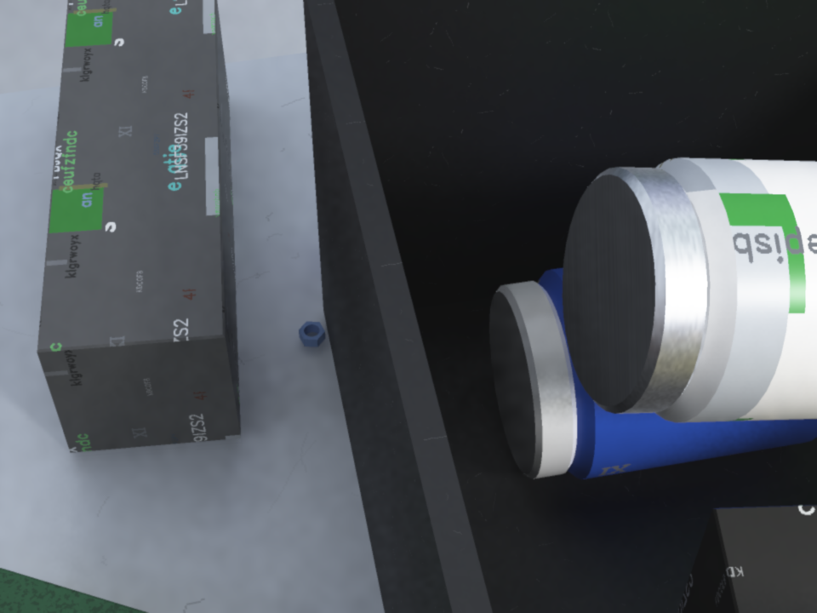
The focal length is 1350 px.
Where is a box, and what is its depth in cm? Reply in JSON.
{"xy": [141, 230], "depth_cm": 51.3}
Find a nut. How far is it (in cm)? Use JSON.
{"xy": [310, 329], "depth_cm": 56.3}
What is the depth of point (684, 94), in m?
0.505
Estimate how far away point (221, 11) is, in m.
2.018
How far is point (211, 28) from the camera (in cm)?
59.1
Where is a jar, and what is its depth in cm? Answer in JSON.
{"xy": [696, 290], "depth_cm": 33.7}
